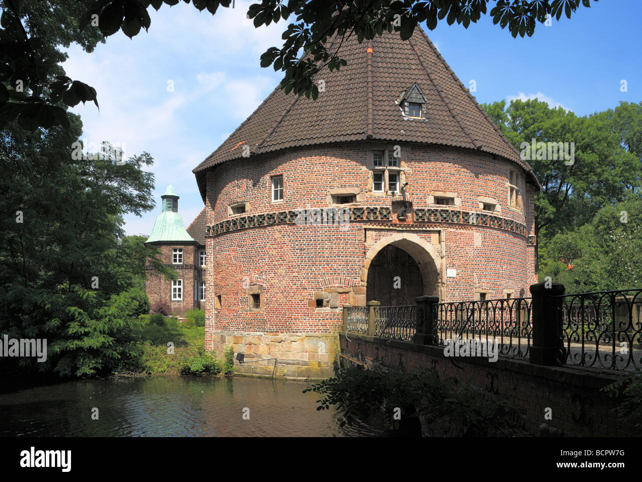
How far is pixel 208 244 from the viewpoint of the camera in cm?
2282

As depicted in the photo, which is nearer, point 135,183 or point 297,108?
point 297,108

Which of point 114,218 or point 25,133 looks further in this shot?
point 114,218

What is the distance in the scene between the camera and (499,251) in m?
20.0

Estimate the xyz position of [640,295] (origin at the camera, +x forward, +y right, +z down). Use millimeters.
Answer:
(15300, 8942, 1528)

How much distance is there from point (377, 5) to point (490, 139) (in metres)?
16.1

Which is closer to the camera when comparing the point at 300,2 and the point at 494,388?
the point at 300,2

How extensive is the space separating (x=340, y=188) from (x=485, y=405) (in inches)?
498

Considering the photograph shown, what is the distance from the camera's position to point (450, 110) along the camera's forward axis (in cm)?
2016

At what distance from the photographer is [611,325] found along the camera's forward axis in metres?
6.34

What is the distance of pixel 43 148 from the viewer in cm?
1755

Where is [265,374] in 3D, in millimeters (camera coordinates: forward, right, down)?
(19130, -1933, 4650)

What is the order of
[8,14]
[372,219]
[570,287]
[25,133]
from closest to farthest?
[8,14] < [25,133] < [372,219] < [570,287]

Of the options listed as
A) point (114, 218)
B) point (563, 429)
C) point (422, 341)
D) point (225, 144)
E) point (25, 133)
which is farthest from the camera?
point (114, 218)

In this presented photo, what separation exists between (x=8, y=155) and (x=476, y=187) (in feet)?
48.9

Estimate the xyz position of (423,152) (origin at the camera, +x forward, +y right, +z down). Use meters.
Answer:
(18.91, 3.53, -3.05)

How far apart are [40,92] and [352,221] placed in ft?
49.6

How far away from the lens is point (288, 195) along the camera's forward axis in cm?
1932

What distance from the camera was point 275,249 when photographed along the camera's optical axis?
19.3m

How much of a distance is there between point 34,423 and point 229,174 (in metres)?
11.6

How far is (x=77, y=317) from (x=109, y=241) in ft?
12.2

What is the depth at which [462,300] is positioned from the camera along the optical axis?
1968 cm

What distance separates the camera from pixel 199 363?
20.4 metres
